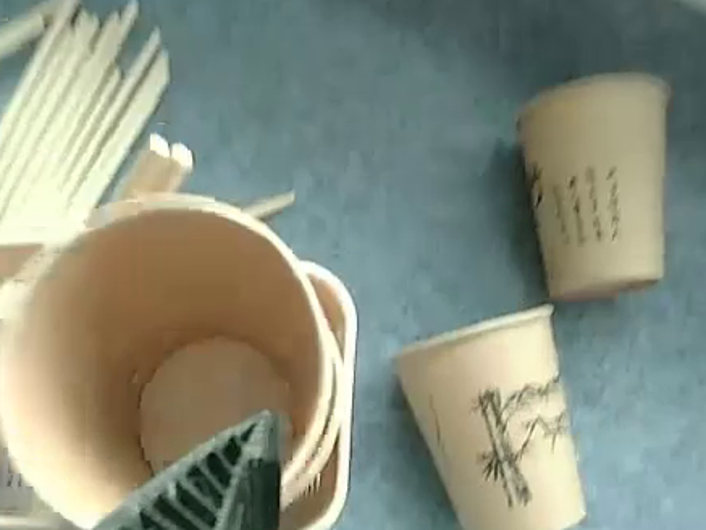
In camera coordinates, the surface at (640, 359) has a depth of 0.387 m.
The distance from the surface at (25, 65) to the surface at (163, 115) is 0.086 m.
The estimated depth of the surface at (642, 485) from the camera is 0.360 m.
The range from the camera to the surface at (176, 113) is 0.415 m.
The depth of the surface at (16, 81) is 0.411 m.
